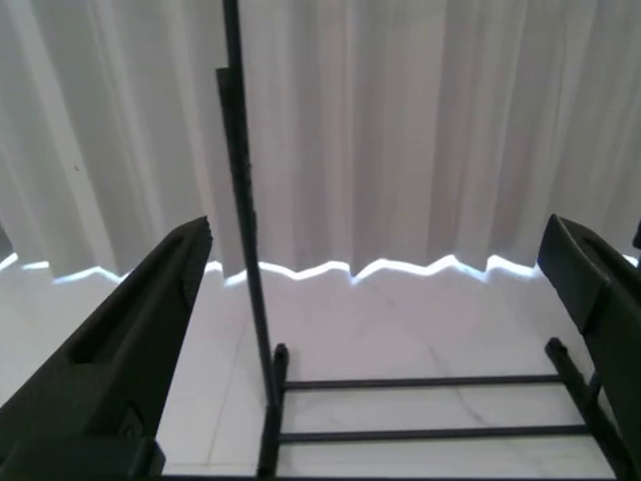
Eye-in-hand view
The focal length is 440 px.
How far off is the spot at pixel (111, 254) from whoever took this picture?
1.40 m

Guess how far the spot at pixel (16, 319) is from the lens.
1.28 m

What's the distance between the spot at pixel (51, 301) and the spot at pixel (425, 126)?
1.22 m

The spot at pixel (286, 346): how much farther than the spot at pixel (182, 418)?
0.18 m

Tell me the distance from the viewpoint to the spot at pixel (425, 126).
1.21 m

